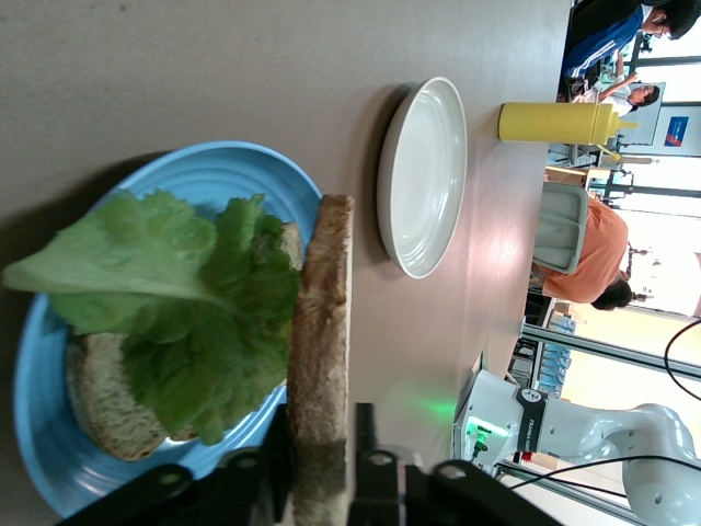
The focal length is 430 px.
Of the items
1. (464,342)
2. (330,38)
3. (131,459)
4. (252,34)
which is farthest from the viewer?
(464,342)

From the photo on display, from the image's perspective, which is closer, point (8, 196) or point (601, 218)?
point (8, 196)

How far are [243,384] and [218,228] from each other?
78 millimetres

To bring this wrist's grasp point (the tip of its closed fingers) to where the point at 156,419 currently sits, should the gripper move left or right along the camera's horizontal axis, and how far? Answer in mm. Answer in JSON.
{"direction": "left", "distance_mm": 82}

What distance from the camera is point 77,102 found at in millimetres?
165

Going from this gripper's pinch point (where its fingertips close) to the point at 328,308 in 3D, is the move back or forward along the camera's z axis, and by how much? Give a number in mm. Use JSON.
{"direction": "back", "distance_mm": 32}

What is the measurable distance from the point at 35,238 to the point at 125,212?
0.139ft

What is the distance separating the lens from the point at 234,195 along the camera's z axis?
23.4cm

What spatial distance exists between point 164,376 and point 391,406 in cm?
37.8

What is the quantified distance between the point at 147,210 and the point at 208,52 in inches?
3.98

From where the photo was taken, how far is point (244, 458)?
0.390 ft

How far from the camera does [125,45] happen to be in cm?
17.6

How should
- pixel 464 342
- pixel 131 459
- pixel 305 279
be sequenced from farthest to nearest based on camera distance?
pixel 464 342
pixel 131 459
pixel 305 279

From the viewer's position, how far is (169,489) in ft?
0.342

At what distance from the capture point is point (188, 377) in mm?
194

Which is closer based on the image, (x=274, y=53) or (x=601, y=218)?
(x=274, y=53)

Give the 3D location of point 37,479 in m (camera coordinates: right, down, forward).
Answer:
(-0.114, 0.076, 0.152)

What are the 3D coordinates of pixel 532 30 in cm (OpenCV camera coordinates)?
(35.8, -47.6, 84.3)

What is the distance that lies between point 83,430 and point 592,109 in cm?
76.0

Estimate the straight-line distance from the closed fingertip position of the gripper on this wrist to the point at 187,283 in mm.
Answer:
81

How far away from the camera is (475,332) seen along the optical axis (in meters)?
0.875

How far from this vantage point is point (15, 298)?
0.157 m

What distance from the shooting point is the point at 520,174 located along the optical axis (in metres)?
1.007

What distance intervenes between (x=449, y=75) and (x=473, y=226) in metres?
0.284

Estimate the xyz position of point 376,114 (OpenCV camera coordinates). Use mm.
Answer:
(19, -133, 367)

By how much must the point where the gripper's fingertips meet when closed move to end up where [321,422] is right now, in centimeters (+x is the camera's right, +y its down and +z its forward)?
(0.1, -1.6, -3.7)
